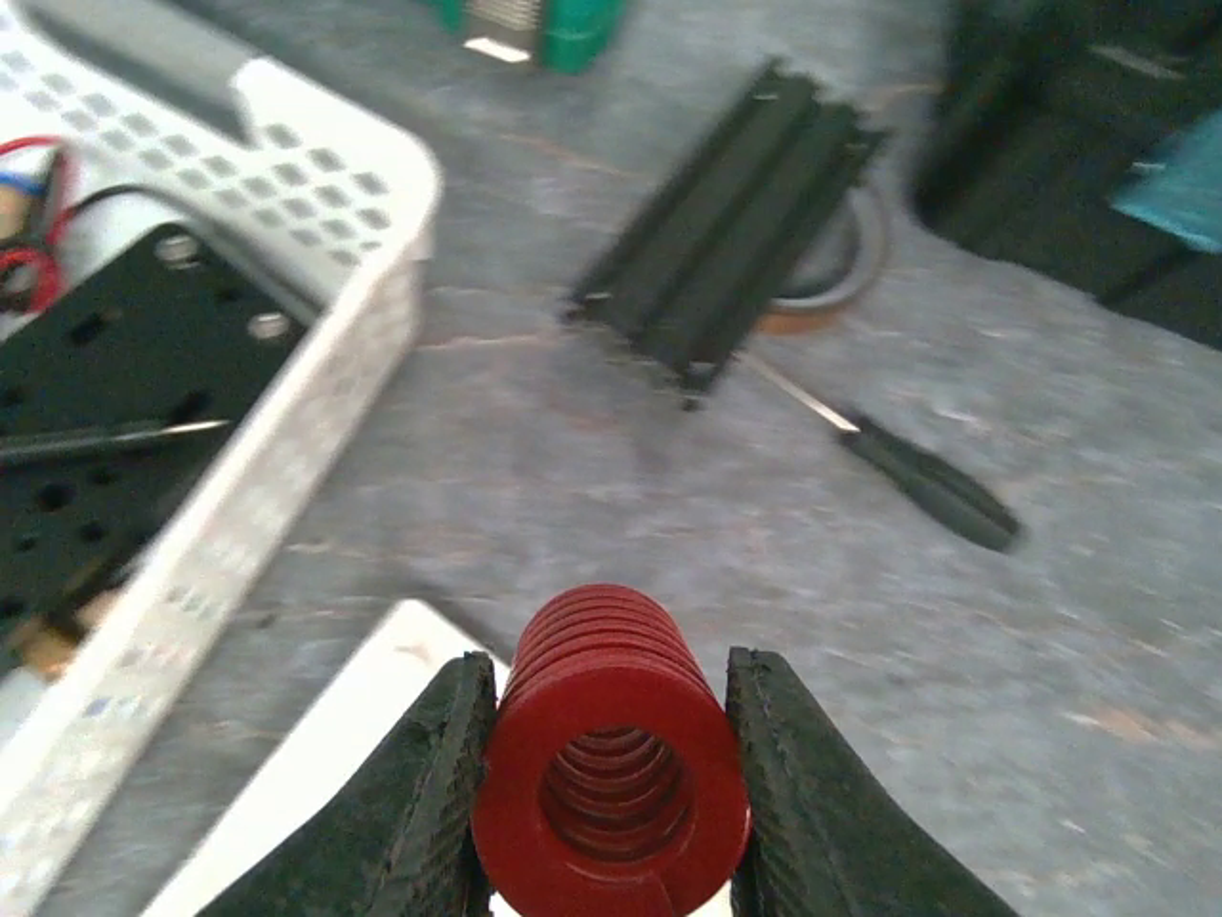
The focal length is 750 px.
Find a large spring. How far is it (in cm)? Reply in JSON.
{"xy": [613, 793], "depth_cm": 9.4}
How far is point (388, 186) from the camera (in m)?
0.211
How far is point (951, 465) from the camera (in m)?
0.292
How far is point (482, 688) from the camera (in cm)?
8.7
